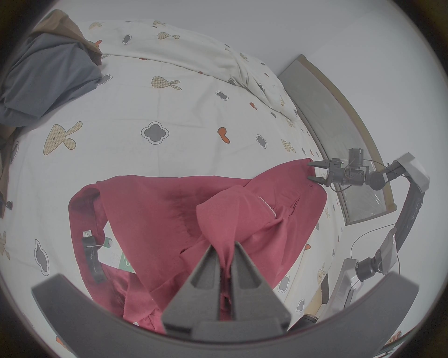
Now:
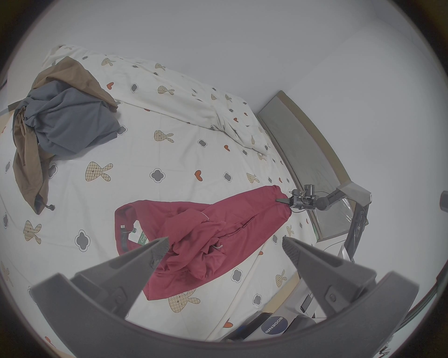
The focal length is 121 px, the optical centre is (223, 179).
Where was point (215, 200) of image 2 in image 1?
[254, 173]
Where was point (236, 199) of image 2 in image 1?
[279, 171]
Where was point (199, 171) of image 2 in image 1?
[223, 129]
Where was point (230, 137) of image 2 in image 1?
[255, 95]
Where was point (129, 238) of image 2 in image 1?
[101, 259]
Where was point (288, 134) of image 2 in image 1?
[313, 102]
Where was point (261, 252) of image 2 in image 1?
[308, 246]
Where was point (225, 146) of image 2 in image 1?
[251, 103]
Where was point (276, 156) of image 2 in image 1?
[302, 125]
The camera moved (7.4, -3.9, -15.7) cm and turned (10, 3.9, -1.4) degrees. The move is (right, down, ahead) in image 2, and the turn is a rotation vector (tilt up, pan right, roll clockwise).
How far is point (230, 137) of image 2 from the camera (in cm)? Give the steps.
Same point in image 1: (255, 95)
Lens distortion: too large to triangulate
Estimated depth ~ 70.5 cm
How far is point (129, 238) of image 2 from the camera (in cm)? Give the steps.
Same point in image 1: (101, 259)
Lens distortion: too large to triangulate
Estimated depth ~ 21.0 cm
